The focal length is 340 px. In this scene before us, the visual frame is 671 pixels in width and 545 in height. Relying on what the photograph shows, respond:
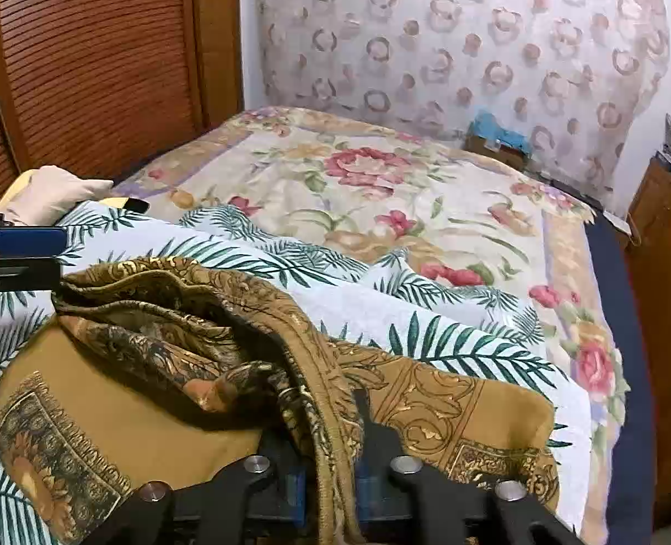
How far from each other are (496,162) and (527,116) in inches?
25.60

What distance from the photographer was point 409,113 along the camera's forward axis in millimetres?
1689

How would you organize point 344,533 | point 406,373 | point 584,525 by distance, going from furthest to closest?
1. point 584,525
2. point 406,373
3. point 344,533

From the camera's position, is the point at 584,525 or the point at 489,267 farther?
the point at 489,267

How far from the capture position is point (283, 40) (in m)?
1.668

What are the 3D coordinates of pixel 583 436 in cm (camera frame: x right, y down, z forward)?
(17.1, 10.5, 16.7)

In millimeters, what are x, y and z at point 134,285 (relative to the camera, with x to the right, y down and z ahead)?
(-97, 4, 145)

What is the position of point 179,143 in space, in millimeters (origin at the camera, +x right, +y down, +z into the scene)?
(-558, -482, 1088)

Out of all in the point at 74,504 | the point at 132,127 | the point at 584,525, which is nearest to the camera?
the point at 74,504

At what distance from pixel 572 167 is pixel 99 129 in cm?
202.7

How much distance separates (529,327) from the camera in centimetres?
54.1

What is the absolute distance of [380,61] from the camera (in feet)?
5.131

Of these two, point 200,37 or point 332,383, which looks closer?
point 332,383

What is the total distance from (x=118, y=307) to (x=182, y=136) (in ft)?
3.831

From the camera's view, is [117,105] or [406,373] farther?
[117,105]

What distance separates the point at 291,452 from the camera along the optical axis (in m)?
0.085

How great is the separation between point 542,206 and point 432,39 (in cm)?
109.3

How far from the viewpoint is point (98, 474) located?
101mm

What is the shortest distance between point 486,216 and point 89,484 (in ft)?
3.025

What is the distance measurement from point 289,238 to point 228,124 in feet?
2.442

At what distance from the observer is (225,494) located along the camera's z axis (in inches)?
2.50

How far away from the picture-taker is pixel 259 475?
0.072m

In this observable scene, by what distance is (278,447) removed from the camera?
0.088m
